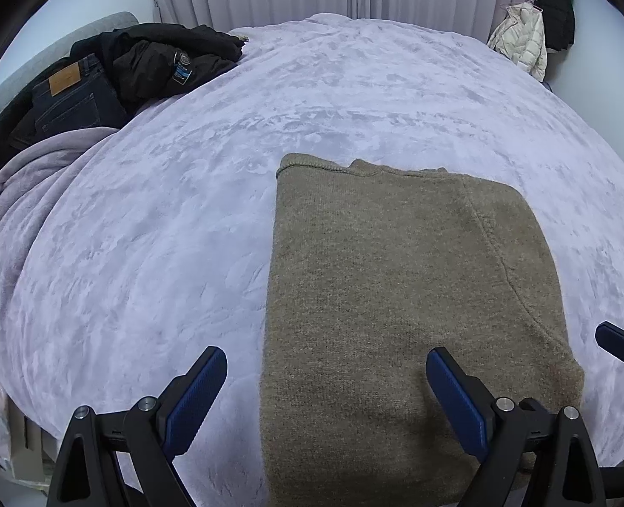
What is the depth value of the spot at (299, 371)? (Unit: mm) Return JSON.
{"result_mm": 117}
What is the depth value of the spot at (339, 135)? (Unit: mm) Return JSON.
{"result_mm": 310}
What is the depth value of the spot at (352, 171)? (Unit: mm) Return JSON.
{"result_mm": 235}
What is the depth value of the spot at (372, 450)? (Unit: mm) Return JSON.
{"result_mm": 94}
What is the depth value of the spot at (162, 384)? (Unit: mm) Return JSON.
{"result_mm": 155}
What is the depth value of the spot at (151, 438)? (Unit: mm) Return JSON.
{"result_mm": 49}
